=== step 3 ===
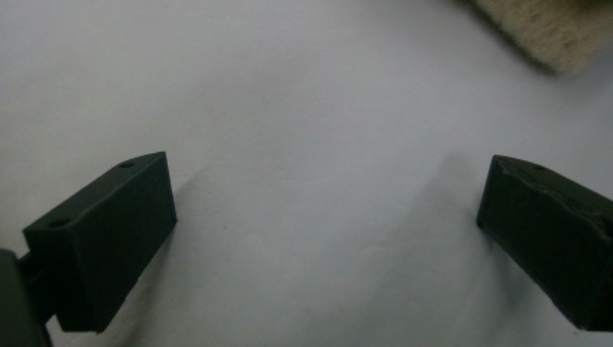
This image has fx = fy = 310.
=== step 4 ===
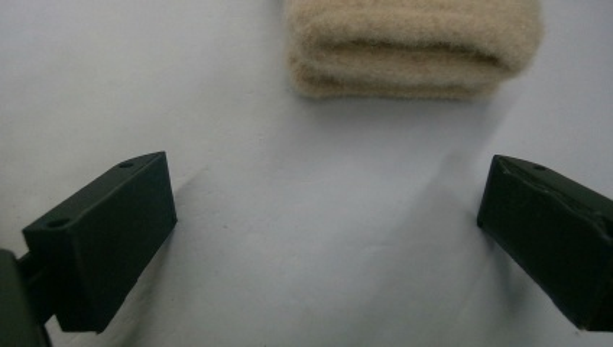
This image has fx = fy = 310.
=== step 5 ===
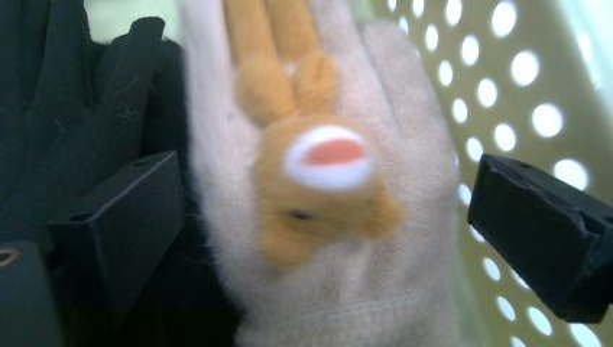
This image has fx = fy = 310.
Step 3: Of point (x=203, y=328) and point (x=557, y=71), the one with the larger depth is point (x=557, y=71).
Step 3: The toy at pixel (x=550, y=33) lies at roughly 0.12 meters from the camera.
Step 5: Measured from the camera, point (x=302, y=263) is 0.09 meters away.
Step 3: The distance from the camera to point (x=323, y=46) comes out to 0.13 meters.
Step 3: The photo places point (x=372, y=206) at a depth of 0.10 meters.
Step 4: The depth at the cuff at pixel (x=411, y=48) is 0.09 meters.
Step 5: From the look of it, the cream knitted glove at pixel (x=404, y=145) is 0.11 meters from the camera.
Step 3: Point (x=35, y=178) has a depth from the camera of 0.10 meters.
